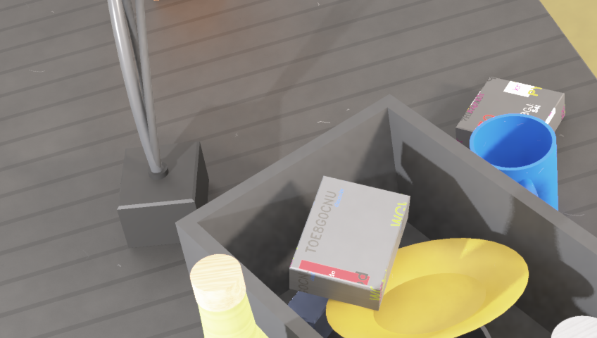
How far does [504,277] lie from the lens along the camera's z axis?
1002 millimetres

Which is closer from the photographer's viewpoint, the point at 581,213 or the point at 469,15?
the point at 581,213

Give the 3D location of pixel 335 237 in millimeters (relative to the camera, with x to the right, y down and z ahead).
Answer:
(26, 48, 1026)

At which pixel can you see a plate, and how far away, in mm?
[438,291], 1022 mm

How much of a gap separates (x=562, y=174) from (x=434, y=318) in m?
0.266

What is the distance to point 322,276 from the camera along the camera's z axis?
1.006 m

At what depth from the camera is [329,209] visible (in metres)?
1.042

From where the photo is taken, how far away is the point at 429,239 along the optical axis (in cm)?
116.5

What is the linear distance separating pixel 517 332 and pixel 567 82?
29.7 cm

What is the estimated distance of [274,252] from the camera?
1113 millimetres

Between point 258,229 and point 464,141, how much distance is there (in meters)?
0.233

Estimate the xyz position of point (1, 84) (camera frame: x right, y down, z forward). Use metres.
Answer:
(-0.286, -0.081, 1.404)

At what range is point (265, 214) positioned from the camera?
1.086 metres

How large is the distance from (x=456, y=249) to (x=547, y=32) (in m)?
0.365

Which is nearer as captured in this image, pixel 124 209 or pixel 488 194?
pixel 488 194

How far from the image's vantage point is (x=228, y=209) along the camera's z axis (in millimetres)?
1058

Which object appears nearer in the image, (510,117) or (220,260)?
(220,260)

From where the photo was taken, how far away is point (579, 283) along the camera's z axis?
1.006m
